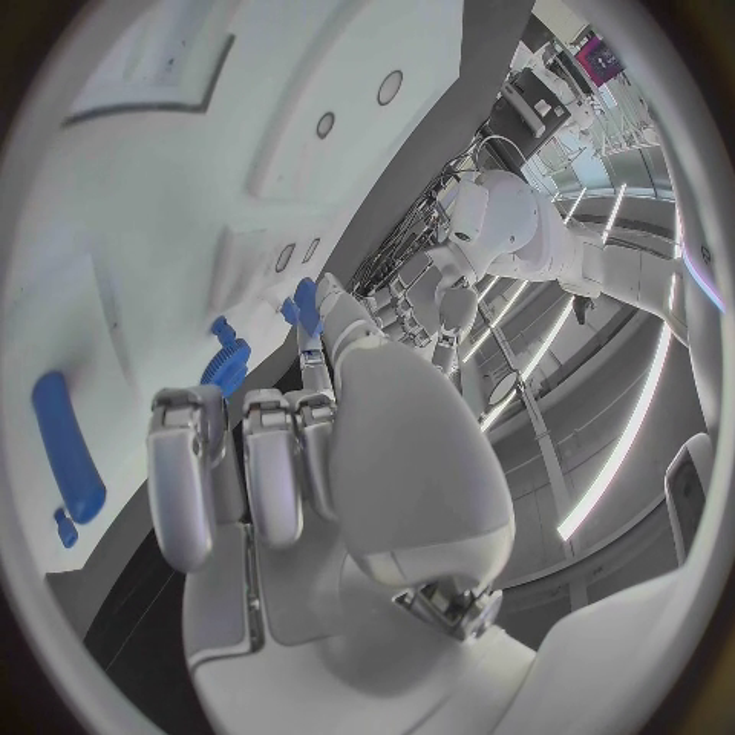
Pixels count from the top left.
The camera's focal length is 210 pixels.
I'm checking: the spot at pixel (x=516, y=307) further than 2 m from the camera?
Yes
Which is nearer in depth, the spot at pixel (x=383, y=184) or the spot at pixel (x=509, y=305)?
spot at pixel (x=383, y=184)
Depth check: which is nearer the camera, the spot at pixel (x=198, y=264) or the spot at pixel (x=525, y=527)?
spot at pixel (x=198, y=264)
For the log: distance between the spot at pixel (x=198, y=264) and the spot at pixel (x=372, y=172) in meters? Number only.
0.16
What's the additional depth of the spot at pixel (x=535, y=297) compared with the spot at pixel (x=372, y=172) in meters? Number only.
3.31
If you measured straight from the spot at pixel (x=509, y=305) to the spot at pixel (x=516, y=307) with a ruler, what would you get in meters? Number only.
0.22
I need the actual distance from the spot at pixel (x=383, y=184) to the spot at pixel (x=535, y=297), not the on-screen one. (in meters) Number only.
5.13
